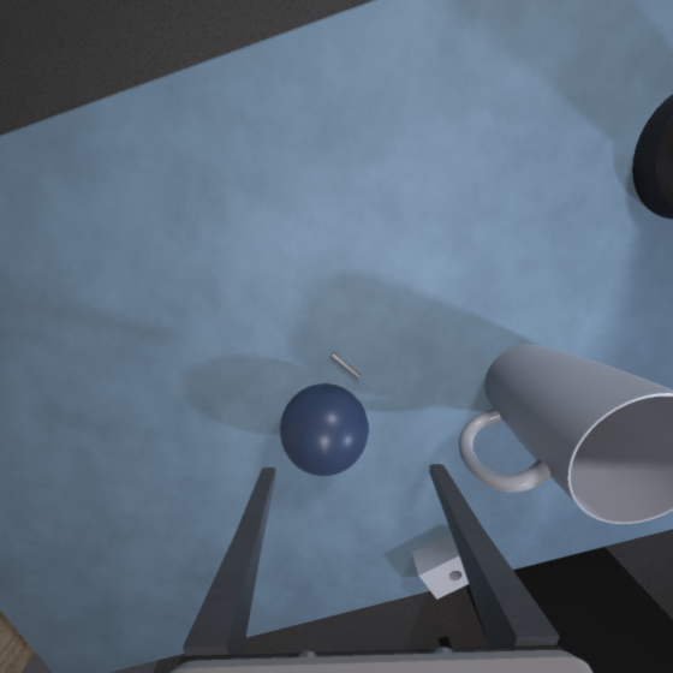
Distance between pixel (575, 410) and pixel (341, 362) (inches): 6.0
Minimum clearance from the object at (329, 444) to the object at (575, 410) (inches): 2.6
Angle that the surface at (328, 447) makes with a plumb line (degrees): 79
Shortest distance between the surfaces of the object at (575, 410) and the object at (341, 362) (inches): 3.5
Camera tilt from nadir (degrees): 16
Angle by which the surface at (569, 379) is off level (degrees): 87
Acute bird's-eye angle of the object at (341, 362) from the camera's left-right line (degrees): 42
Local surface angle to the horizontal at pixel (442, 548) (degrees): 90
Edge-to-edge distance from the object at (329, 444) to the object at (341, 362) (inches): 0.6
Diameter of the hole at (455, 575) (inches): 0.5
